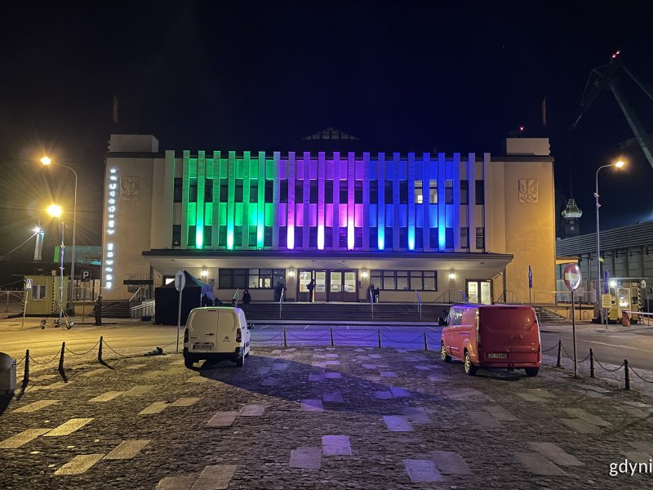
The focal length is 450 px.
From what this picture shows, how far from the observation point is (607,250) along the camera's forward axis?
51.2 meters

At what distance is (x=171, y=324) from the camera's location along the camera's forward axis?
2794 centimetres

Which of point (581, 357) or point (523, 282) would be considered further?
point (523, 282)

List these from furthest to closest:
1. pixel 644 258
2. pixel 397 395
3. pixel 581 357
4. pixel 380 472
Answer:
1. pixel 644 258
2. pixel 581 357
3. pixel 397 395
4. pixel 380 472

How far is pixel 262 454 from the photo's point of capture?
20.0 ft

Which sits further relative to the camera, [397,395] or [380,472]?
[397,395]

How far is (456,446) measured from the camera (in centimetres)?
643

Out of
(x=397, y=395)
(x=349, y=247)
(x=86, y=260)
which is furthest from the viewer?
(x=86, y=260)

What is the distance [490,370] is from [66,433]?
10.7 meters

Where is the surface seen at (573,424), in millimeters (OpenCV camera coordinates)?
(4238, 3074, 7576)

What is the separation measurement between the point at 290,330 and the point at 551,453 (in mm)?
20636

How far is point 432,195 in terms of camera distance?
129ft

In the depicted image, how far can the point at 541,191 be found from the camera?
3896 cm

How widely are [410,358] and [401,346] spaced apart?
11.7ft

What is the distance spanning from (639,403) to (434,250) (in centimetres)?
2954

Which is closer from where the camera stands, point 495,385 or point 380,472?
point 380,472

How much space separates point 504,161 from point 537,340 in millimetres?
31218

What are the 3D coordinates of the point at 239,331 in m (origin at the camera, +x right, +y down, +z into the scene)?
(-2.48, 2.46, 12.82)

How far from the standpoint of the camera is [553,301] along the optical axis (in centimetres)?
3718

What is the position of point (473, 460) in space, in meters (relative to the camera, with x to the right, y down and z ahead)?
(1.94, 2.85, 5.88)

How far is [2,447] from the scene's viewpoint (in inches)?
257

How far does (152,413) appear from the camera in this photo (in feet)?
27.0

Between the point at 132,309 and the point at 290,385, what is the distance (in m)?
24.6
